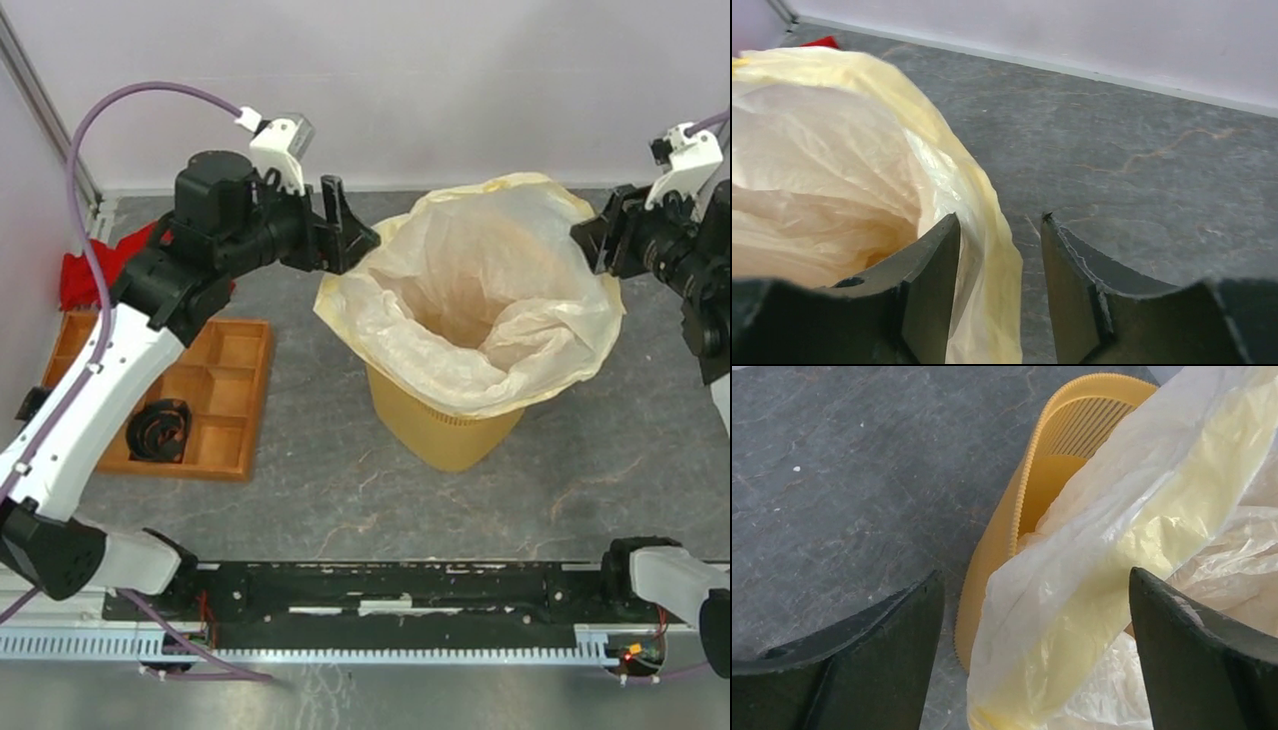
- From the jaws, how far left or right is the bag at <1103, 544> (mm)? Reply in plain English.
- That's 25 millimetres right.
